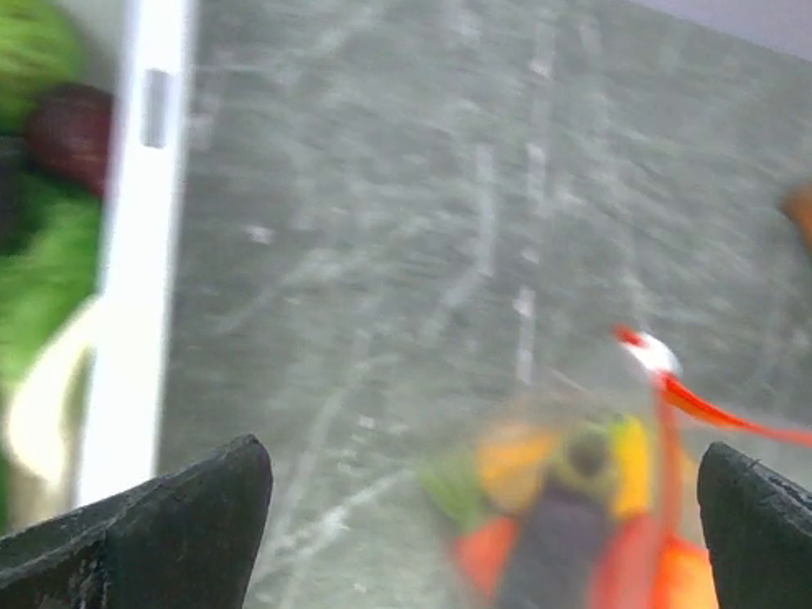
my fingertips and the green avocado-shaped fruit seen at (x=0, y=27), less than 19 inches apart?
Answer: Yes.
